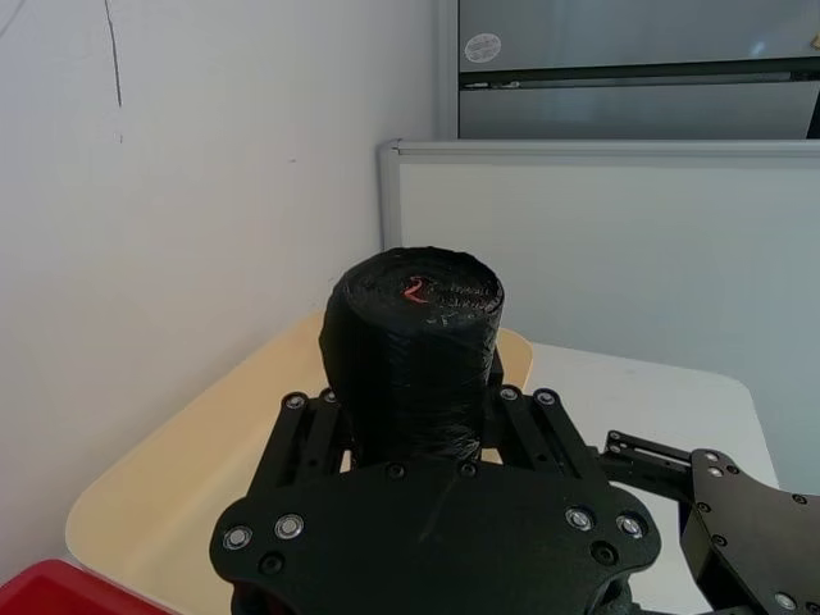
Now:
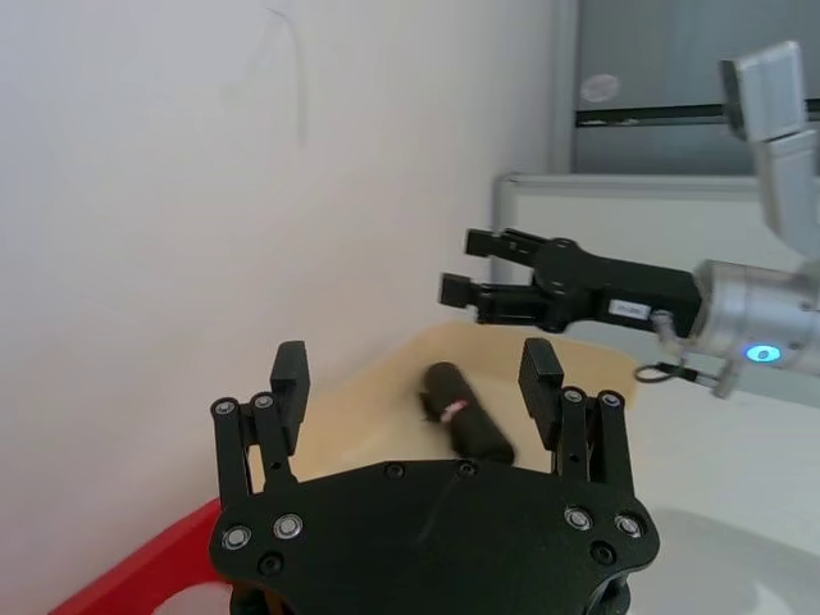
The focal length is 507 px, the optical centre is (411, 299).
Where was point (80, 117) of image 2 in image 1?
out of view
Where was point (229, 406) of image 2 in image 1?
on the gripper
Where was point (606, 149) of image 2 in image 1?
[493, 112]
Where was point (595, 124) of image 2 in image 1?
[479, 87]
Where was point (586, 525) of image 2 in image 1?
on the gripper
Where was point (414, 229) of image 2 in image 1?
[292, 205]
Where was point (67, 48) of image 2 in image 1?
out of view
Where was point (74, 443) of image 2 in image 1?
out of view
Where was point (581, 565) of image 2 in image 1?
on the gripper
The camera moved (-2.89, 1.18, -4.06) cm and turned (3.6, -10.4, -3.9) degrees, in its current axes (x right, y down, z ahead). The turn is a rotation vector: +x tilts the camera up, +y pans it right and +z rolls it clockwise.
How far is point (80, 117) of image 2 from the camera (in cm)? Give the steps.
Same point in image 1: out of view, so can't triangulate
Estimated depth ≈ 30.5 cm
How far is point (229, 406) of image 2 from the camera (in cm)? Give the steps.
Same point in image 1: it moves with the camera, so can't triangulate
Estimated depth ≈ 15.5 cm
